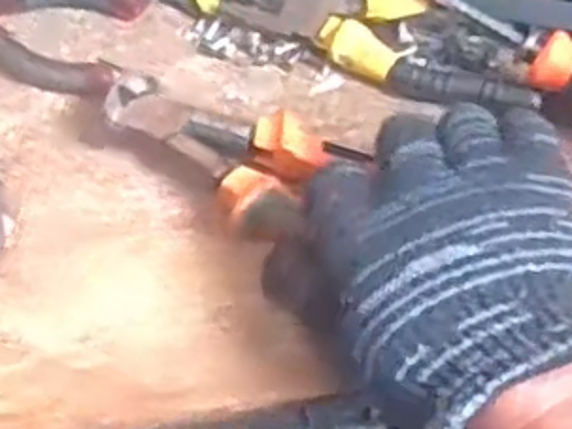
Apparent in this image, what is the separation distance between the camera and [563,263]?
0.389 m

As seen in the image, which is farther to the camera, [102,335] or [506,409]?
[102,335]

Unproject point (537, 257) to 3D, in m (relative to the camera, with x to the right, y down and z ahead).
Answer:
(0.087, 0.015, 0.386)

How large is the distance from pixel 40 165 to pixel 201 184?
0.079 m

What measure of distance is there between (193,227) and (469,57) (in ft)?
0.496

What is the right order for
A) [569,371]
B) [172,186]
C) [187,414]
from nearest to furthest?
[569,371], [187,414], [172,186]

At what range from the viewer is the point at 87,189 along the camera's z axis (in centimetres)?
48.6

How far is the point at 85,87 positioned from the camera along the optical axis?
505 millimetres

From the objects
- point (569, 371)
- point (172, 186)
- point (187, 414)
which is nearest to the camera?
point (569, 371)

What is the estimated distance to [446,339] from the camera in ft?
1.229

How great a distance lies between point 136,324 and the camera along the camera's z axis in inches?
17.98

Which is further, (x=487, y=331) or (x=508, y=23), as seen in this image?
(x=508, y=23)

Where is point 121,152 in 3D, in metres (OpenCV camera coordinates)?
(-0.075, -0.028, 0.496)

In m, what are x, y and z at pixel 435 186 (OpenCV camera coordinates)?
(0.054, -0.010, 0.399)

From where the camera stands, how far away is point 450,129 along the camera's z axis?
0.420 meters

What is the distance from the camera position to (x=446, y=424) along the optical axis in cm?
37.3

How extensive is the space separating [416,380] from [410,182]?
7.3 cm

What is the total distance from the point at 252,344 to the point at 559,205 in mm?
134

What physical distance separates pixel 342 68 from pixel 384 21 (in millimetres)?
29

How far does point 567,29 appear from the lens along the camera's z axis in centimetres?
50.3

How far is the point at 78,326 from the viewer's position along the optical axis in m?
0.456

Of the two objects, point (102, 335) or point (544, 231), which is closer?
point (544, 231)

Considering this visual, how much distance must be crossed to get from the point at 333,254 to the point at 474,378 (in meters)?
0.070
